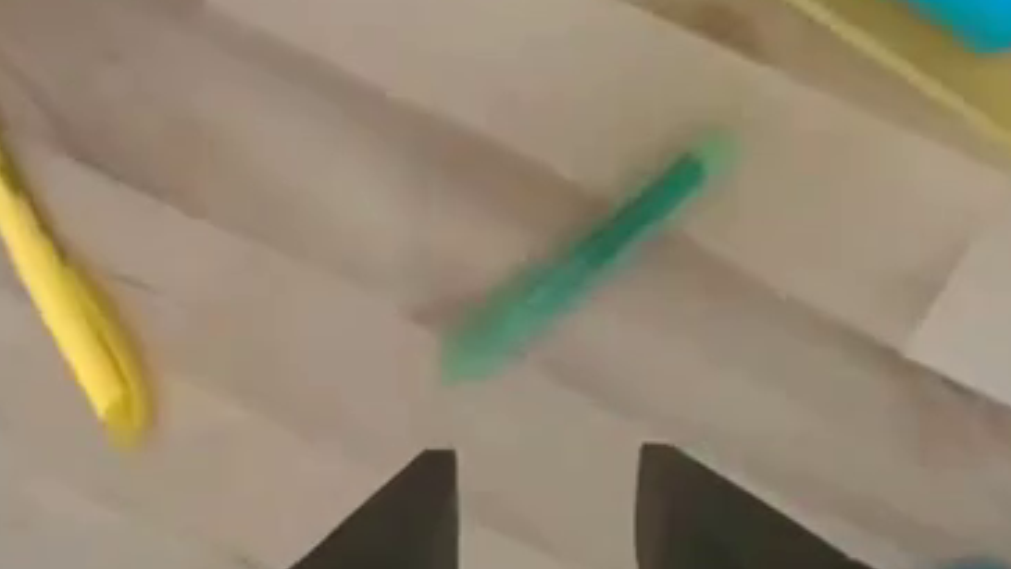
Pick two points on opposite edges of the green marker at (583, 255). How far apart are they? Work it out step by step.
True span ≈ 9.2 cm
Edge pixels: (444, 373), (725, 137)
Span in the image = √((725 − 444)² + (373 − 137)²) = 367 px
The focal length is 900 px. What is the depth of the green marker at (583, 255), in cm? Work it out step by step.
Depth = focal length × true span / span in the image = 900 × 9.2 / 367 = 22.6 cm
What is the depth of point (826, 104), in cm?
20.3
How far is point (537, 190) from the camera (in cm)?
22.2
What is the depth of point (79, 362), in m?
0.249
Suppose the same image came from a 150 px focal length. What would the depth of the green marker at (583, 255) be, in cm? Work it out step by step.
Depth = focal length × true span / span in the image = 150 × 9.2 / 367 = 3.8 cm
